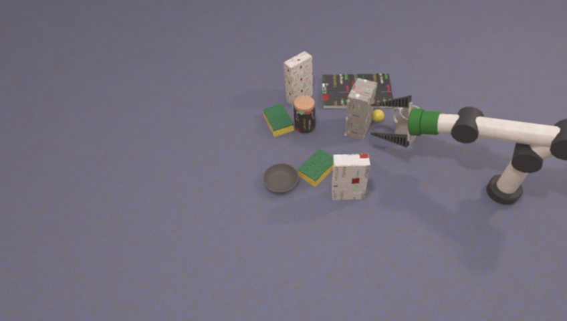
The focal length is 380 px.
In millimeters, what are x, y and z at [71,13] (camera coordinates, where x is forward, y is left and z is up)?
(1924, 1068, 742)

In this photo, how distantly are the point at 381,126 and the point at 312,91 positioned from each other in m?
0.286

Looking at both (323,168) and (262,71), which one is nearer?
(323,168)

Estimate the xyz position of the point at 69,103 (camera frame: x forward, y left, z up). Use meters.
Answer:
(1.490, 0.832, 0.220)

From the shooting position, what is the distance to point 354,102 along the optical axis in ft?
3.804

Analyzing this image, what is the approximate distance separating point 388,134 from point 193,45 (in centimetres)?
99.2

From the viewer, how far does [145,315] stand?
96.4 cm

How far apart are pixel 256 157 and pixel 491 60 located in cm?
99.1

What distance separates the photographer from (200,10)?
1.854 m

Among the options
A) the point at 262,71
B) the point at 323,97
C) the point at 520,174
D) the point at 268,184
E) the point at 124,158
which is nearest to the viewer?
the point at 520,174

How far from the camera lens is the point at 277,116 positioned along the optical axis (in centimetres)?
132.0

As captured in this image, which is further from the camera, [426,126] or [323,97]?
[323,97]

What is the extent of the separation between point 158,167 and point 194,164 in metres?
0.122

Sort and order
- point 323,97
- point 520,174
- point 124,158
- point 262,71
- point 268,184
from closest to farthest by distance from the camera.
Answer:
point 520,174 < point 268,184 < point 124,158 < point 323,97 < point 262,71

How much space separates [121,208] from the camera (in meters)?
1.170

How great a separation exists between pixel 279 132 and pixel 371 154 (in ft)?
1.032

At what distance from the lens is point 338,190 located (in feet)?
3.599

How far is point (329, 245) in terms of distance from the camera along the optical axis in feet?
3.431

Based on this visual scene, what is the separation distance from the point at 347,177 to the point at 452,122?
0.311 metres

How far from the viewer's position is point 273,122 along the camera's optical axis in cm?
130.6

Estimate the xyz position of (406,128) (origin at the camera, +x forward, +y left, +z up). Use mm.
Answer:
(1199, -387, 100)

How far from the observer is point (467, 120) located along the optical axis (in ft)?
3.220

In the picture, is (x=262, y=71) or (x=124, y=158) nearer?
(x=124, y=158)
